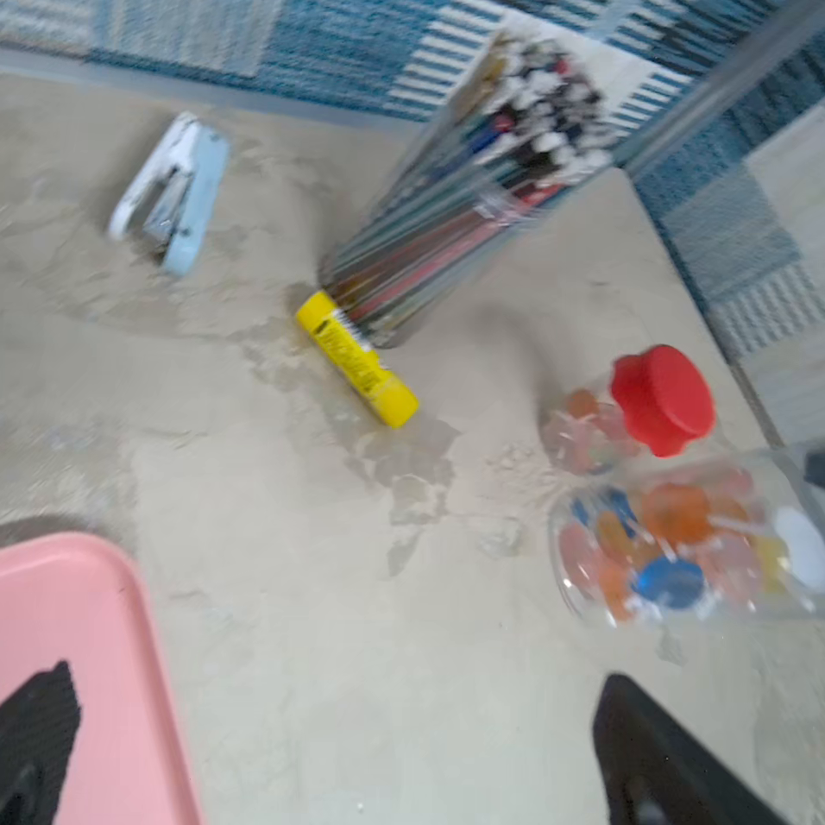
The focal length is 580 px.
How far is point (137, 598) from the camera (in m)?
0.259
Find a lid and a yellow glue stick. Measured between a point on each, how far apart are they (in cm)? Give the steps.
Lid: at (660, 389), depth ≈ 38.0 cm
Yellow glue stick: at (321, 318), depth ≈ 36.9 cm
Gap across the image ≈ 22.7 cm
Depth gap = 38.0 - 36.9 = 1.1 cm
Straight-line distance = √(gap across the image² + depth gap²) = √(22.7² + 1.1²) = 22.7 cm
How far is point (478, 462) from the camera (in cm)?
40.9
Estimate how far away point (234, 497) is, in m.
0.312
